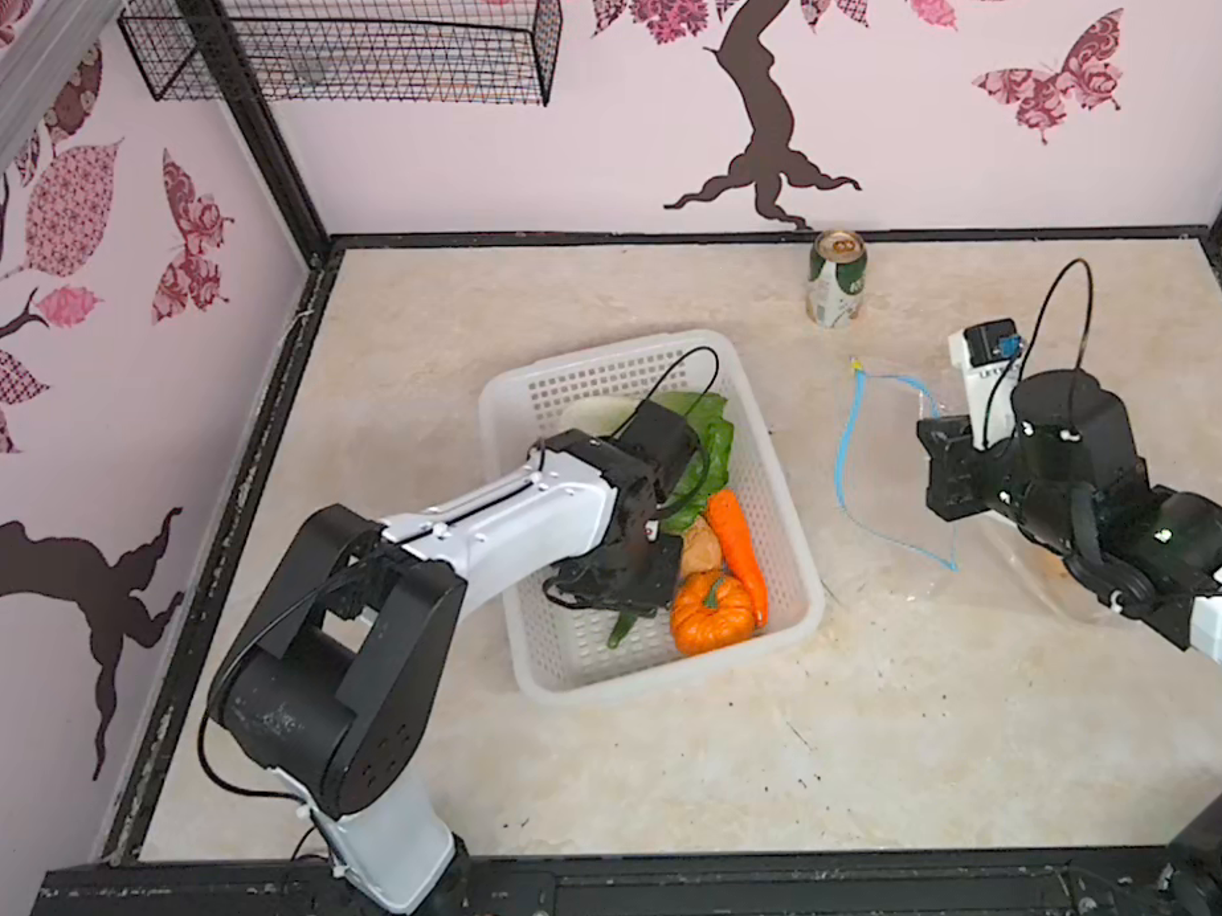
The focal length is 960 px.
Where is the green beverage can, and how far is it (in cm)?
(836, 277), 106.7 cm
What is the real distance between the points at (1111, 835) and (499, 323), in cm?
81.8
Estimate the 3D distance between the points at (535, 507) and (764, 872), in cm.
42.1
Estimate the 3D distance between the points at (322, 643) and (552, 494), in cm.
16.1
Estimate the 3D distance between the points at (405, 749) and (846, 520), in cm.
42.6
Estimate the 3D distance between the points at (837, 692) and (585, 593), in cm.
25.3
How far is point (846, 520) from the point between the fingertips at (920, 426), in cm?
10.4
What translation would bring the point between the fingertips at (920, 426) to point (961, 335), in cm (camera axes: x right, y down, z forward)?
1.2, -7.8, -9.6
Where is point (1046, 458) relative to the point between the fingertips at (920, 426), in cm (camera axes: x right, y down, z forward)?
4.2, 0.0, -20.0
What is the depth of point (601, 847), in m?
0.80
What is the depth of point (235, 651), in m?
0.48
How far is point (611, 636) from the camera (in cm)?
88.4
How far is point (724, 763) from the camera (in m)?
0.84
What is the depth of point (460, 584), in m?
0.48
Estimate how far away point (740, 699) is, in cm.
87.5
